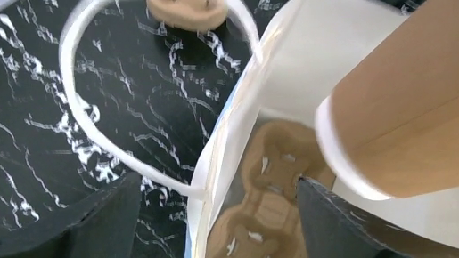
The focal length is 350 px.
distance camera to the bag at (329,26): 231 mm
the bag at (329,26) lateral position vs fingertips: 71 mm to the right
